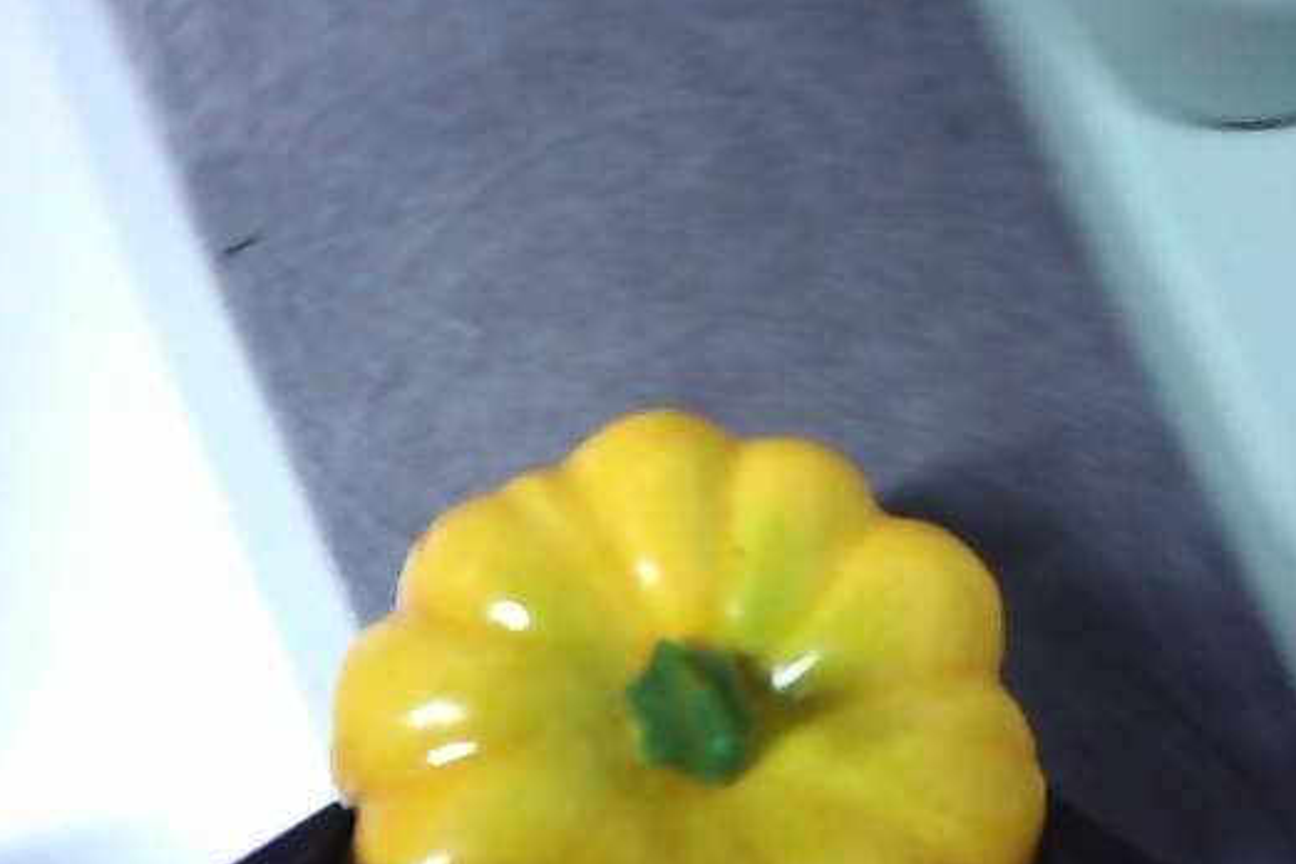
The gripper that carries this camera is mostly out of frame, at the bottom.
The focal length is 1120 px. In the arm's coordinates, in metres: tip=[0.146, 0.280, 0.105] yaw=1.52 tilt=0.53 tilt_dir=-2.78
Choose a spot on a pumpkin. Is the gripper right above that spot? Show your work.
Pumpkin: at (691, 765)
Where the gripper would land: (694, 836)
Error right in the picture ≈ 0.006 m
Error up in the picture ≈ 0.009 m
Picture right, in the arm's axes = (cos(yaw), sin(yaw)) = (cos(1.52), sin(1.52)) = (0.051, 0.999)
Picture up, in the arm's axes = (-sin(yaw), cos(yaw)) = (-0.999, 0.051)
Move = error right · picture right + error up · picture up = 0.006 · (0.051, 0.999) + 0.009 · (-0.999, 0.051) = (-0.009, 0.006) m
Target = tip + move = (0.146, 0.280) + (-0.009, 0.006) = (0.137, 0.286) m
Length of the move = √((-0.009)² + 0.006²) = 0.011 m
Lined up (within 0.02 m)? 0.011 < 0.02, so yes
